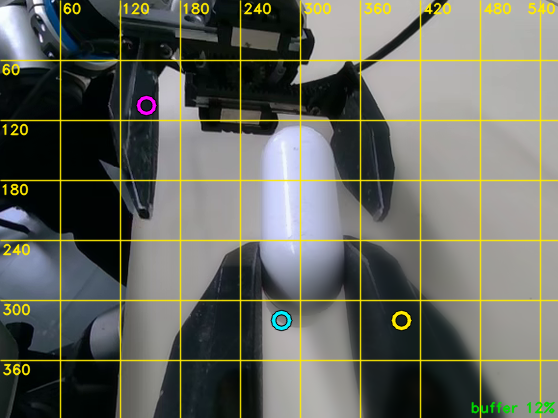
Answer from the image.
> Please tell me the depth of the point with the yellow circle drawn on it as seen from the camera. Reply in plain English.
Roughly 2.5 inches.
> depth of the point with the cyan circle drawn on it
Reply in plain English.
Roughly 3.7 inches from the viewpoint.
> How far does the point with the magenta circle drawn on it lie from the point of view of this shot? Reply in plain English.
Around 5.0 inches.
